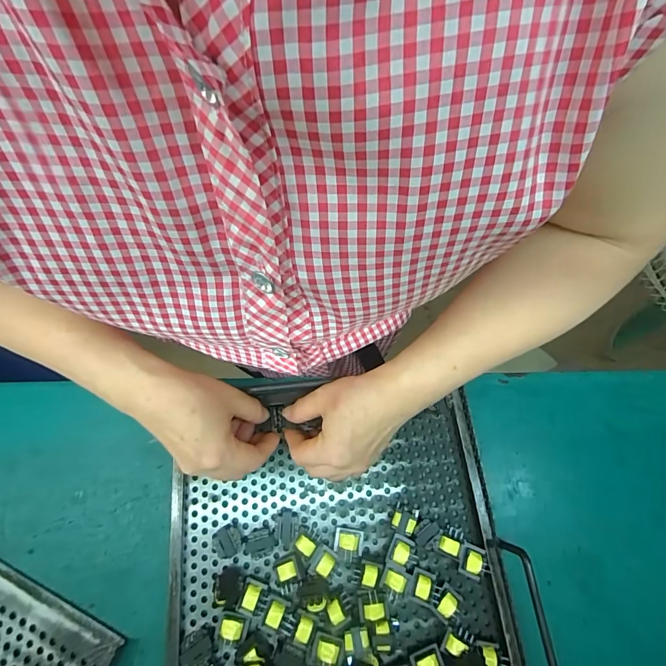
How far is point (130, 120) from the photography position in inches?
4.62

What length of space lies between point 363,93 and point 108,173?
0.094 metres

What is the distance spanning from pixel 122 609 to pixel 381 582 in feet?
0.699

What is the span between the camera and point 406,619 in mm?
313

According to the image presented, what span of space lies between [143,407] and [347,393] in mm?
144

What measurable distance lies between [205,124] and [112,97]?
27mm

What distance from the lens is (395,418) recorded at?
28.5cm

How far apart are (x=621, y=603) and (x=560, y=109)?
16.72 inches

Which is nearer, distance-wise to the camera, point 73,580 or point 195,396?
point 195,396

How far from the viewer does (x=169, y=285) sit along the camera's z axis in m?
0.176

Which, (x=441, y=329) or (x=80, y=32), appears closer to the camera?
(x=80, y=32)

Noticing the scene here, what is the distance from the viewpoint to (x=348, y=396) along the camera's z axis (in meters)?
0.286

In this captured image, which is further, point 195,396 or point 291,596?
point 291,596

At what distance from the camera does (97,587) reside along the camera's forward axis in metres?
0.312

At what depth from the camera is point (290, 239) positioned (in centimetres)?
15.5

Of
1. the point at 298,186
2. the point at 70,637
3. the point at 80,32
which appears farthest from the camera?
the point at 70,637

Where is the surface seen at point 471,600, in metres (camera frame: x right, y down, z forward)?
(0.119, 0.231, 0.323)

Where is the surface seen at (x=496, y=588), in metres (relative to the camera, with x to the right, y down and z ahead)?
(0.137, 0.215, 0.314)

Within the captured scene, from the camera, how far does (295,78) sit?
0.108 meters

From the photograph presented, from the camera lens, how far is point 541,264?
24.0 cm

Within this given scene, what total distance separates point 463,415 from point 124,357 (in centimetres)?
29.6

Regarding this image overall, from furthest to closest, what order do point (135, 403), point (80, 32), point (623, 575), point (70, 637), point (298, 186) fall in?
point (623, 575)
point (70, 637)
point (135, 403)
point (298, 186)
point (80, 32)

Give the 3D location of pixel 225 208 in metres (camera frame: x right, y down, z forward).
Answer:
(-0.041, -0.048, 0.144)
